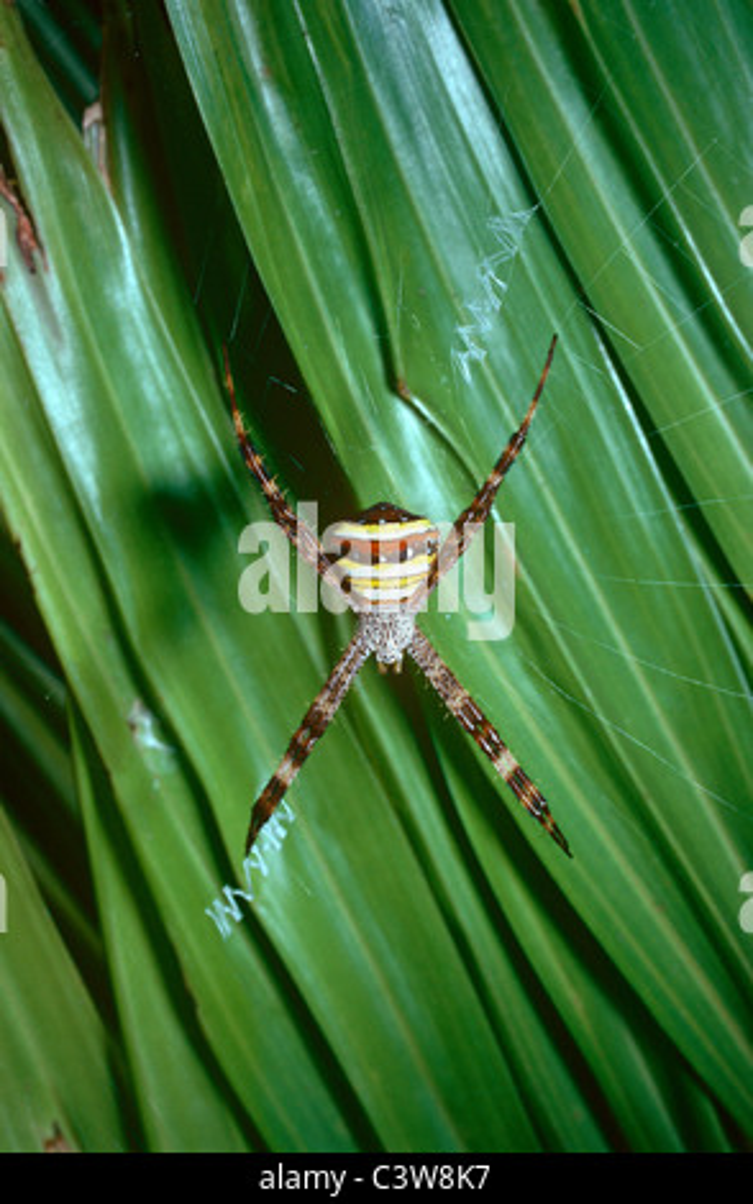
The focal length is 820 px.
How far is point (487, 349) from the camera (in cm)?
8.2
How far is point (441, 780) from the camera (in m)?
0.089
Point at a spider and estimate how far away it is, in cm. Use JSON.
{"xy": [390, 608], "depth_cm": 8.6}
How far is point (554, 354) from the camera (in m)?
0.083
